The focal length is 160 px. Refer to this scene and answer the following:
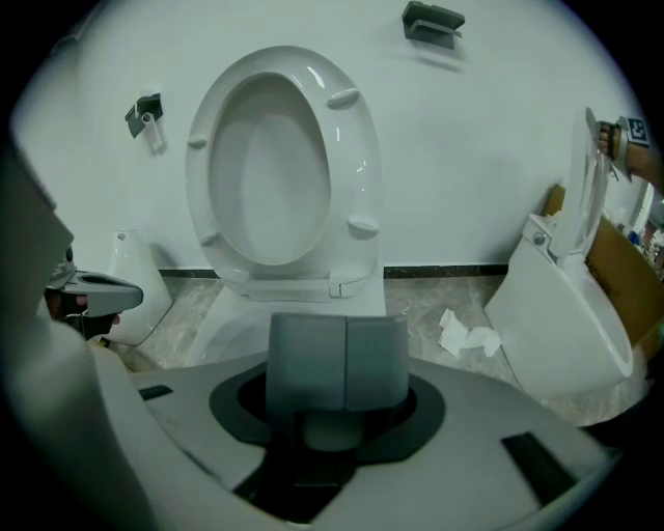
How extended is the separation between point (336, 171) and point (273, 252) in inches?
7.19

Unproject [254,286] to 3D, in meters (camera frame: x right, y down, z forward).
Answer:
(-0.151, 0.043, 0.289)

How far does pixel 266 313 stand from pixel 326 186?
26.8cm

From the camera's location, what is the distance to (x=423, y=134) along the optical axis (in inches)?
14.49

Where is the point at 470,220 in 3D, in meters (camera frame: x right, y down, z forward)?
(0.615, -0.196, 0.540)

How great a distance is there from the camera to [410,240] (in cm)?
65.1

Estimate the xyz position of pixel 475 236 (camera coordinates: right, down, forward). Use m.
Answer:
(0.698, -0.135, 0.589)

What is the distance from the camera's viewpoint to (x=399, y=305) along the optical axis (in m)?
0.697

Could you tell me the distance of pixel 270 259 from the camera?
0.879 ft

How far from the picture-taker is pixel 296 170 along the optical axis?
0.237 m

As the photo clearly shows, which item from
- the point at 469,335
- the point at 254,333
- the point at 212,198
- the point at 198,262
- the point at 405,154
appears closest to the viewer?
the point at 212,198

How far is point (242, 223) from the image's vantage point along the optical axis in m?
0.275

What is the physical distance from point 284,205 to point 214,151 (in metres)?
0.156

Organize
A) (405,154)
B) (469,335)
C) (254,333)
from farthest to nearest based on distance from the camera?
(469,335) > (405,154) > (254,333)

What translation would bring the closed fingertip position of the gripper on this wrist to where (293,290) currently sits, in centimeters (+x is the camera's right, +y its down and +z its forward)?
(-6.3, -0.5, 17.4)

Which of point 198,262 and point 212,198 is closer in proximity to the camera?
point 212,198

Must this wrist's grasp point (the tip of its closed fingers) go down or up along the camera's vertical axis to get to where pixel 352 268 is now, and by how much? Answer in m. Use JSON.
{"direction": "up", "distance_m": 0.047}

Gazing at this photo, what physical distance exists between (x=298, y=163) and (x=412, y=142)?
0.421 meters

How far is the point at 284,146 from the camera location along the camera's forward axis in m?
0.219

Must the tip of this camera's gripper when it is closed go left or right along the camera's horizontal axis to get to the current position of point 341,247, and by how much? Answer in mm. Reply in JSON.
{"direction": "right", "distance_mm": 24}

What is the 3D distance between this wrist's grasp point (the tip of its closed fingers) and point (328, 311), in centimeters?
17.7

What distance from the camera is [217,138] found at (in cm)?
17.9

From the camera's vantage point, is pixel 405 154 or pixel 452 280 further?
pixel 452 280

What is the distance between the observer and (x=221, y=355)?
25.1cm

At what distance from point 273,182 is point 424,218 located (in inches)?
23.20

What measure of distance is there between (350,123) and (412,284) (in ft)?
2.603

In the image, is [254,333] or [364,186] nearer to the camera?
[364,186]
